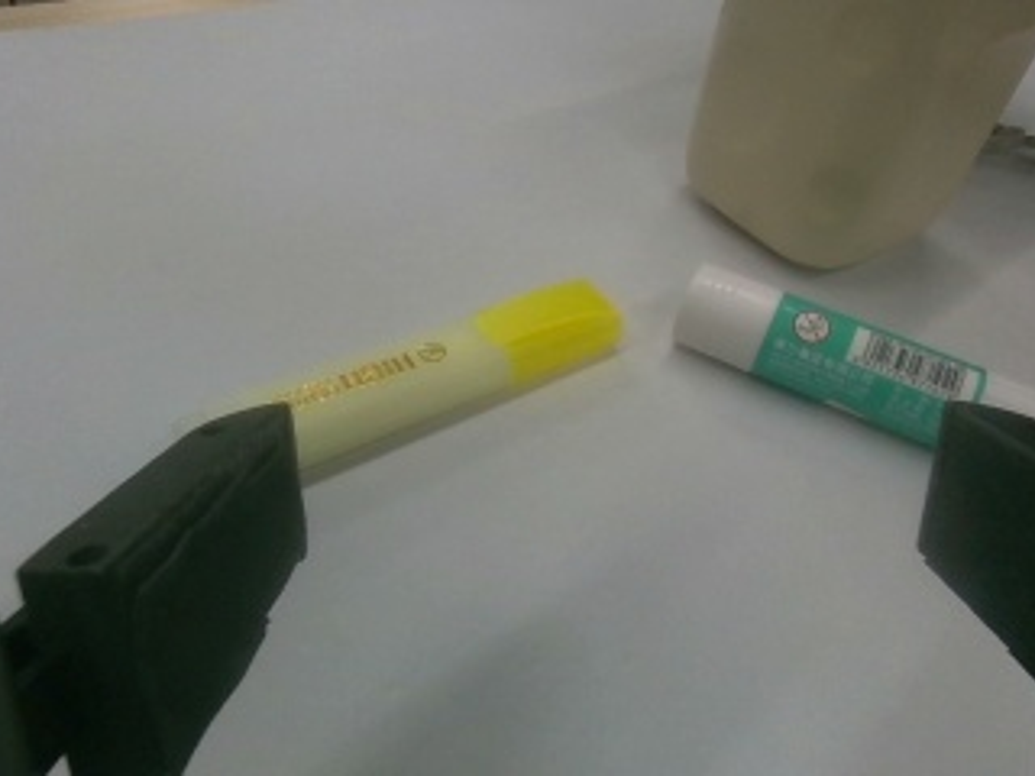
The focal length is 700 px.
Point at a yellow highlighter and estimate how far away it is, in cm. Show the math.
Position in the image: (441, 366)
Endpoints: (416, 344), (447, 422)
Size in pixels = √((447 − 416)² + (422 − 344)²) = 84 px
Real size ≈ 2.3 cm
Depth = focal length × real size / size in pixels = 700 × 2.3 / 84 = 19.2 cm
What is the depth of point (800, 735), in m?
0.14
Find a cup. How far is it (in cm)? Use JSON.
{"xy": [855, 114], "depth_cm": 20.4}
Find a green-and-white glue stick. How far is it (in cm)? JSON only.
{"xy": [842, 354], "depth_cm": 19.1}
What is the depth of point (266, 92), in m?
0.31
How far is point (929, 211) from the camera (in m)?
0.25
